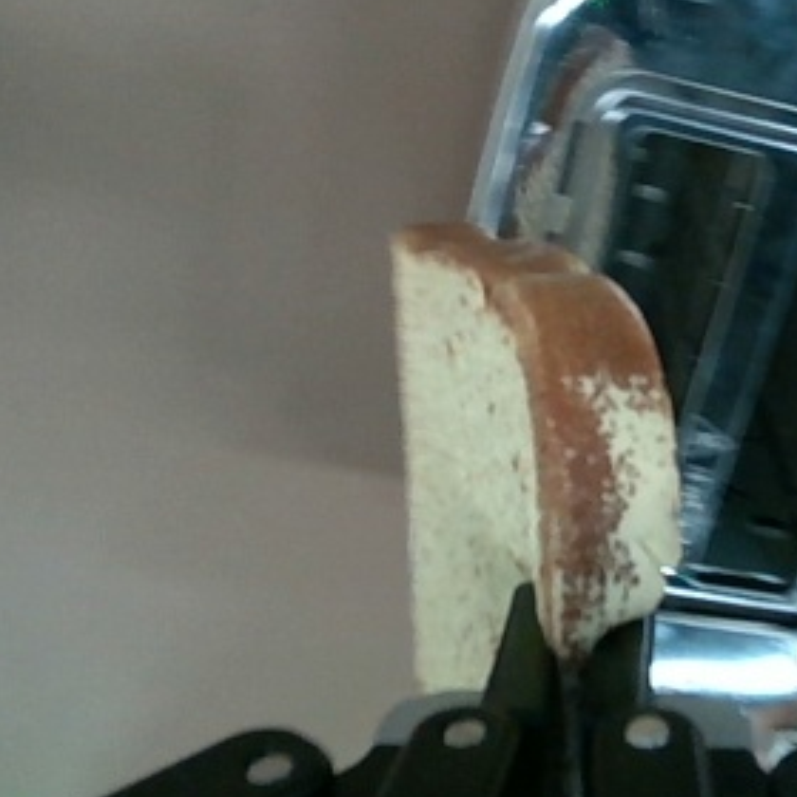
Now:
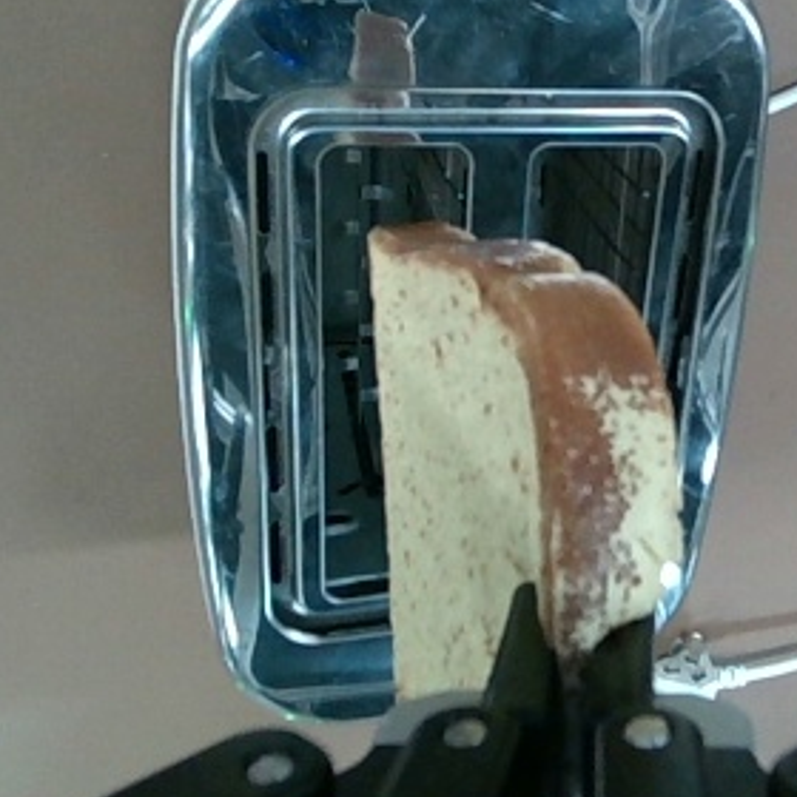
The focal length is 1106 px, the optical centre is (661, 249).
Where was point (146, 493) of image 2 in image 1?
[364, 425]
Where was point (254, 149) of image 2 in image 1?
[574, 117]
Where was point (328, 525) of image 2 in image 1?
hidden
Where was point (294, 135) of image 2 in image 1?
[613, 112]
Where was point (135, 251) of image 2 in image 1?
[415, 201]
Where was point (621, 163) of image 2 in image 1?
out of view
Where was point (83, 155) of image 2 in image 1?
[396, 104]
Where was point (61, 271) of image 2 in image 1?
[349, 204]
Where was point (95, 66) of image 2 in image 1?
[426, 28]
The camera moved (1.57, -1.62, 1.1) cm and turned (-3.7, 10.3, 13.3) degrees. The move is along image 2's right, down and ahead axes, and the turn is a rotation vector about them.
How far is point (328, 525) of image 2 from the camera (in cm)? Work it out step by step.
Match in image 1: hidden, so can't triangulate
Estimated depth ≈ 31.2 cm
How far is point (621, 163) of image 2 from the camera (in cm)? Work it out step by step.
Match in image 1: out of view, so can't triangulate
Estimated depth ≈ 29.6 cm
